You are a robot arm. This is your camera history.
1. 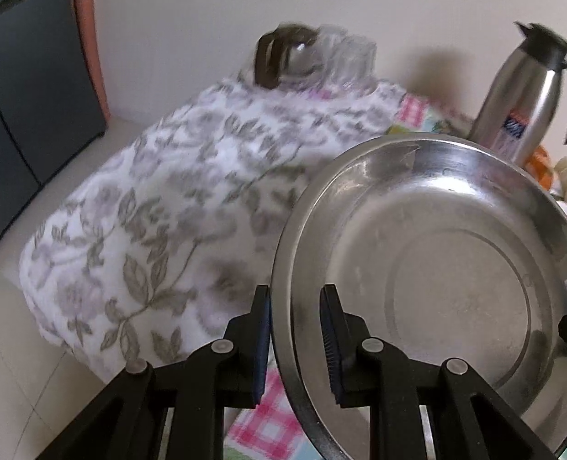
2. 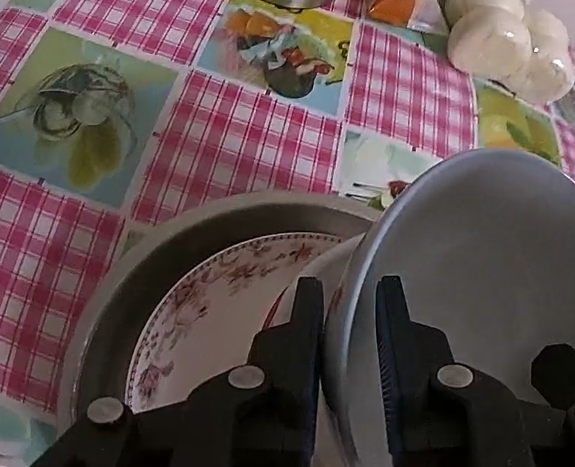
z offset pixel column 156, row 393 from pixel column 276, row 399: 118 millimeters.
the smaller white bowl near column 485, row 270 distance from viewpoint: 144 millimeters.
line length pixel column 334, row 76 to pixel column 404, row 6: 108 millimeters.
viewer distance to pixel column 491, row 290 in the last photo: 146 millimeters.
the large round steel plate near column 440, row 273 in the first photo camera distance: 149 millimeters.
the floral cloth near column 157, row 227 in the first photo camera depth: 278 millimeters.
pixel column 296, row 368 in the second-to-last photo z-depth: 91 millimeters.
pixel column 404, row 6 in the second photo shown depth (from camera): 372 millimeters.
